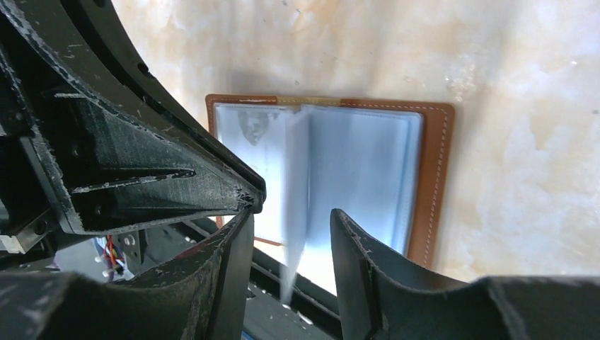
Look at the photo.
closer: pixel <100, 154> or pixel <350, 51>: Pixel <100, 154>
pixel <175, 246> → pixel <350, 51> length: 27.0 cm
camera range to pixel <355, 41>: 15.8 cm
